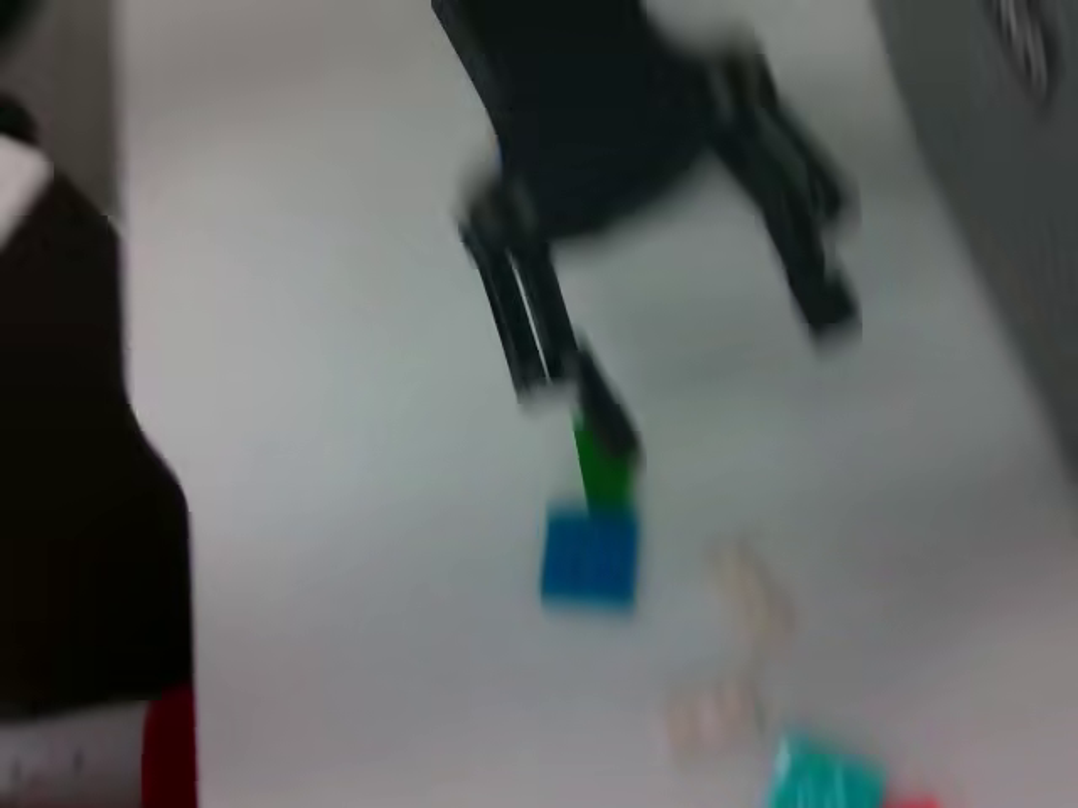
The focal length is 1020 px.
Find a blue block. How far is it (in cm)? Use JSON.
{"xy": [590, 563], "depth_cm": 33.9}
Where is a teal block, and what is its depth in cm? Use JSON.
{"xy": [817, 775], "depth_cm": 30.5}
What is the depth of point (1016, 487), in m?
0.33
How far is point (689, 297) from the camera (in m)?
0.38
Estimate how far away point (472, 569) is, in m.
0.35
